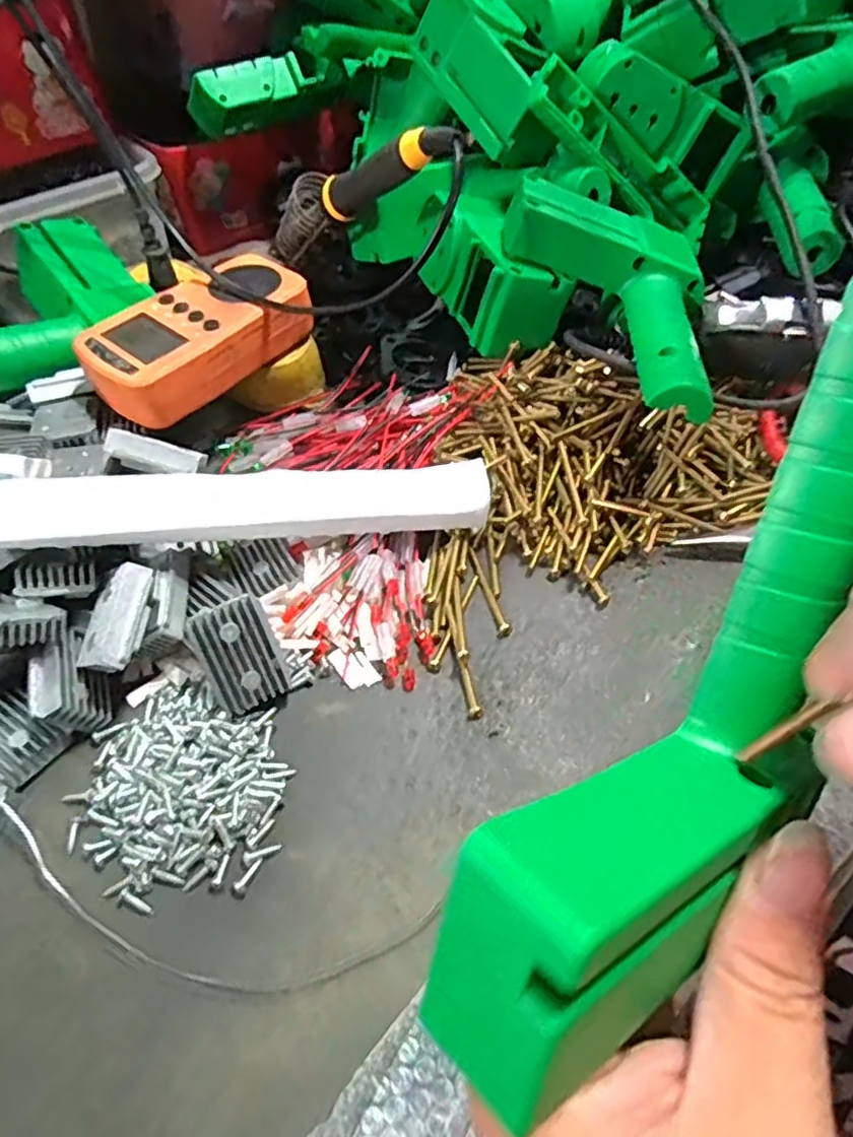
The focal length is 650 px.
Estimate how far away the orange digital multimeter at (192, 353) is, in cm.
37.2
